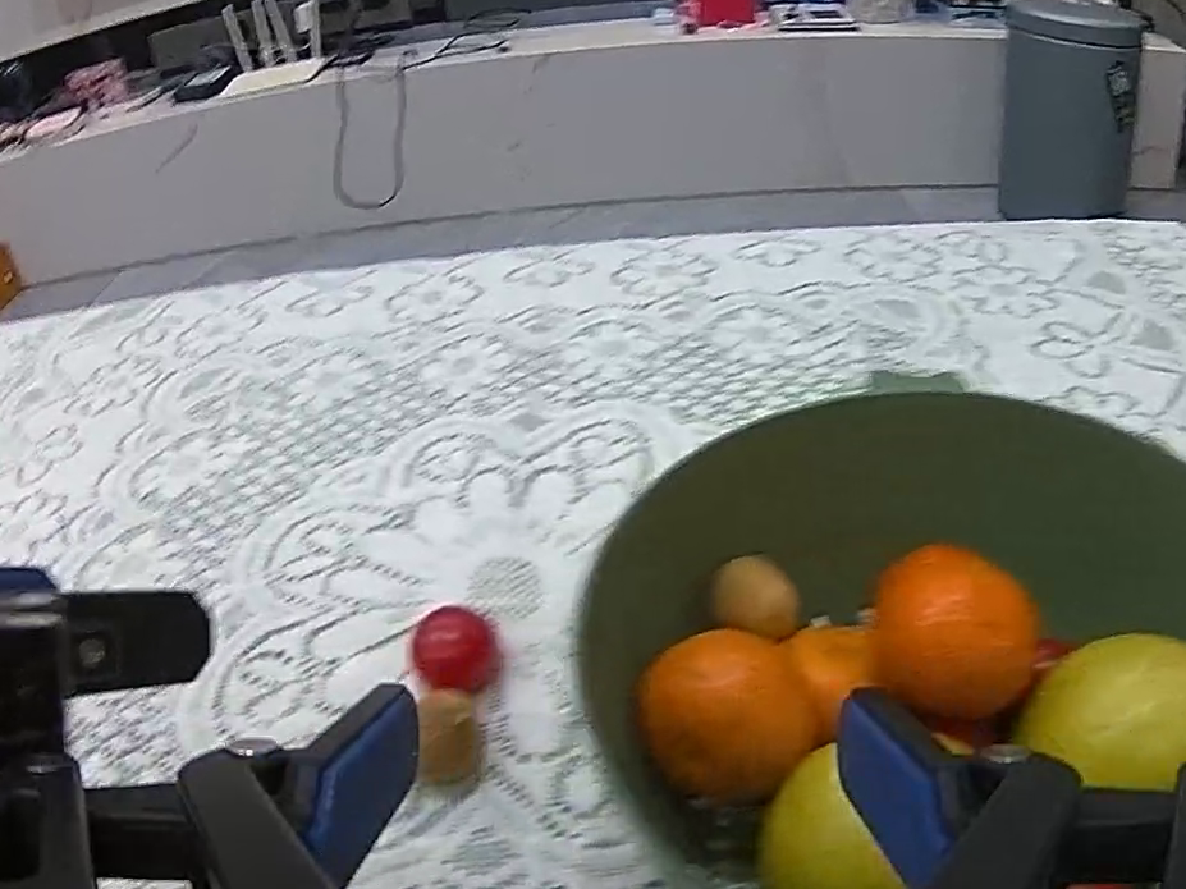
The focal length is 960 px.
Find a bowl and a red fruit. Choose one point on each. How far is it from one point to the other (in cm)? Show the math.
Bowl: pixel (1117, 535), depth ≈ 27.3 cm
Red fruit: pixel (456, 651), depth ≈ 30.7 cm
Offset across the image ≈ 21.3 cm
Depth offset = 30.7 − 27.3 = 3.4 cm
Distance = √(offset across the image² + depth offset²) = √(21.3² + 3.4²) = 21.6 cm
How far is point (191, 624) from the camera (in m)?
0.168
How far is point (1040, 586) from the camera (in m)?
0.297
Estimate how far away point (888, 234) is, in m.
0.588
